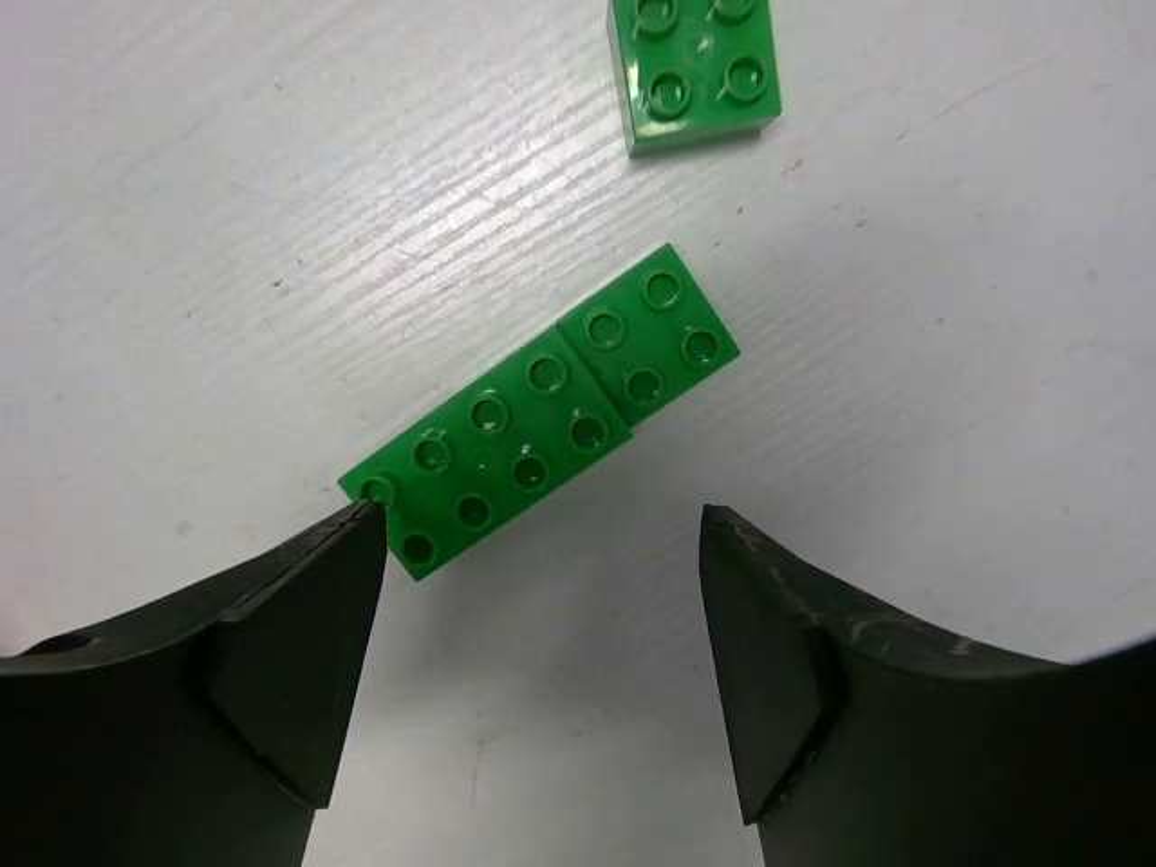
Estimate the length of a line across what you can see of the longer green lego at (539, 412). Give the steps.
Real size ≈ 3.0 cm
Endpoints: (503, 362), (580, 468)
Size in the image = √((580 - 503)² + (468 - 362)²) = 131 px
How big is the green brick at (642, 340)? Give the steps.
Real size ≈ 3.0 cm
Endpoints: (595, 372), (705, 298)
Size in the image = √((705 - 595)² + (372 - 298)²) = 133 px
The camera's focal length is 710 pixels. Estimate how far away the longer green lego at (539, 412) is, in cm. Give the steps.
Distance = focal length × real size / size in the image = 710 × 3.0 / 131 = 16.3 cm
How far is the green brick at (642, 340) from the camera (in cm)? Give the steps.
Distance = focal length × real size / size in the image = 710 × 3.0 / 133 = 16.0 cm
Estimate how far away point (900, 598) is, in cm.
18.8
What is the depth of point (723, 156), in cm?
16.7
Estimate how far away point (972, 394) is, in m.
0.18
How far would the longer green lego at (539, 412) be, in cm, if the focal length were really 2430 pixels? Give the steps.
Distance = focal length × real size / size in the image = 2430 × 3.0 / 131 = 55.6 cm
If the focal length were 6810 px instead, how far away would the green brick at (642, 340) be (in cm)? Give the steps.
Distance = focal length × real size / size in the image = 6810 × 3.0 / 133 = 153.6 cm
